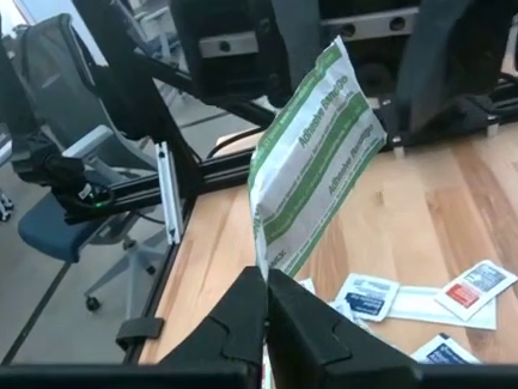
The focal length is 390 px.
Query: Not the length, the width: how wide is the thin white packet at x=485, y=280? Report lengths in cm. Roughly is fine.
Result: 3 centimetres
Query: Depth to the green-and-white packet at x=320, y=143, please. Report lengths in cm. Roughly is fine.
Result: 11 centimetres
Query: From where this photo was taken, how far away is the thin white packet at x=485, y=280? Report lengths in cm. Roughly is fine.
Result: 33 centimetres
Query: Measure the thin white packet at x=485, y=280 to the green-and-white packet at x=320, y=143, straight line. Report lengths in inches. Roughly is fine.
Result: 12 inches
